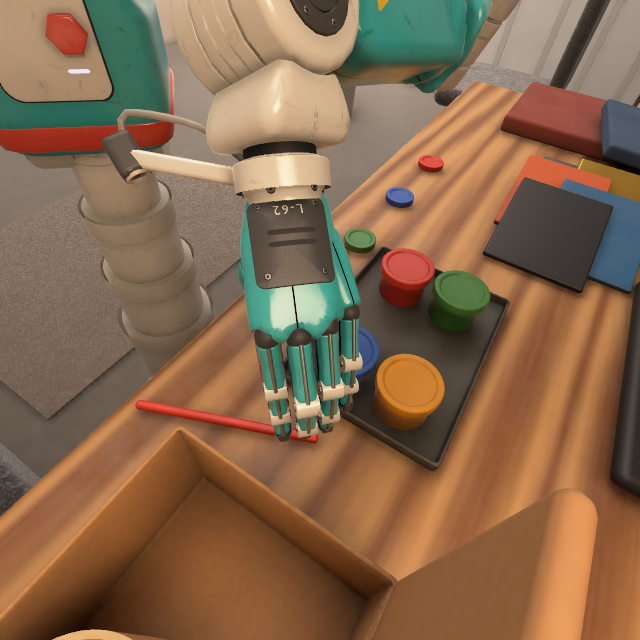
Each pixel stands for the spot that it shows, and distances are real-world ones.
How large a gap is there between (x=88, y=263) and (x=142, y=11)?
137.5 cm

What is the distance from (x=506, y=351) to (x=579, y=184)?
0.32 metres

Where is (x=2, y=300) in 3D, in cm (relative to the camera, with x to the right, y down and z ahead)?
(-110.3, -6.8, 135.1)

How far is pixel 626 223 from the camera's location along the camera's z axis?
0.51 meters

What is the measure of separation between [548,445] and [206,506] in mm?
289

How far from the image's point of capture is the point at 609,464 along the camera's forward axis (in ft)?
1.08

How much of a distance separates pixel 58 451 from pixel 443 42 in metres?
1.24

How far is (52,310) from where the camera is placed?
4.382 feet

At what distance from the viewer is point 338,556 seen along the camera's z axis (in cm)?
22.1

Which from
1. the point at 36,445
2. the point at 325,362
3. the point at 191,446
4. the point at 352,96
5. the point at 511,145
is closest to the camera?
the point at 325,362

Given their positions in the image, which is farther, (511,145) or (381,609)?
(511,145)

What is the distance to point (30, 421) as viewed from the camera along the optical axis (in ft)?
3.58

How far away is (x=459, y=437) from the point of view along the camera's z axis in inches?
13.31

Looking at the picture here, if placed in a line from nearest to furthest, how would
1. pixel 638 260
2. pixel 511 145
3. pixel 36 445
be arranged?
pixel 638 260 < pixel 511 145 < pixel 36 445

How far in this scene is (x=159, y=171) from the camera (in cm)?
17.9

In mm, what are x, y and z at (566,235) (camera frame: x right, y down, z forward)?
(314, -108, 495)

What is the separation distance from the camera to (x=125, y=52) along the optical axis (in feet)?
1.11

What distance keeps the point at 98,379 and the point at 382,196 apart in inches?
41.38

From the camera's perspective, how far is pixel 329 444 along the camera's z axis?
0.33 m

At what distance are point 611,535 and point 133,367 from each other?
1.23 meters

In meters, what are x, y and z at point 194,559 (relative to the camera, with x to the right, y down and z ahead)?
(-0.086, 0.164, 0.267)

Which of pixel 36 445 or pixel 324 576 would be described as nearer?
pixel 324 576

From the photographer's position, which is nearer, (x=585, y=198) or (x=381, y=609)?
(x=381, y=609)
